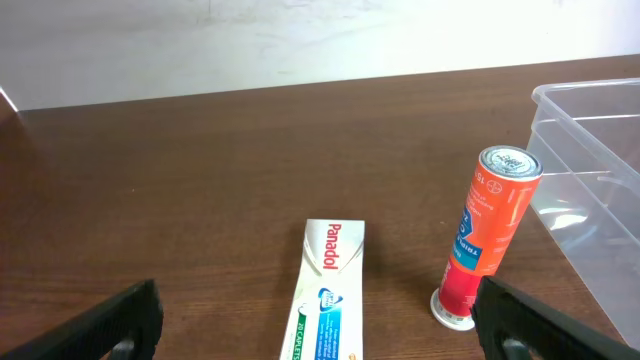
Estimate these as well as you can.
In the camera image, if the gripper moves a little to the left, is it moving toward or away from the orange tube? away from
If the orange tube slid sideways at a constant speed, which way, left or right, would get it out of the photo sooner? right
